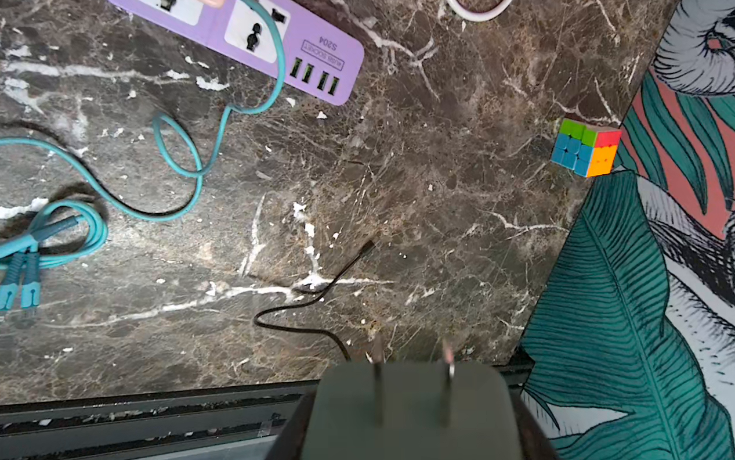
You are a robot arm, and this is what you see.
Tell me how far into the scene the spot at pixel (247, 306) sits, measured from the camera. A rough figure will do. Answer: Close to 37 centimetres.
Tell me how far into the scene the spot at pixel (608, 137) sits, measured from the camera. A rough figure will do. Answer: Close to 45 centimetres.
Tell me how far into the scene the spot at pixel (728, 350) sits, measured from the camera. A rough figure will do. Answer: Close to 48 centimetres.
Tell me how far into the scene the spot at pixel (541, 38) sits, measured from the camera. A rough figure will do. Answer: Close to 41 centimetres.
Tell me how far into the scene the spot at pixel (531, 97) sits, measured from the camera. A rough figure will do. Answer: Close to 44 centimetres.
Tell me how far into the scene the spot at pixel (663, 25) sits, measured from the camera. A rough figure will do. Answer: Close to 51 centimetres.
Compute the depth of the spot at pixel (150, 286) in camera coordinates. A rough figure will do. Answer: Maybe 32 centimetres.
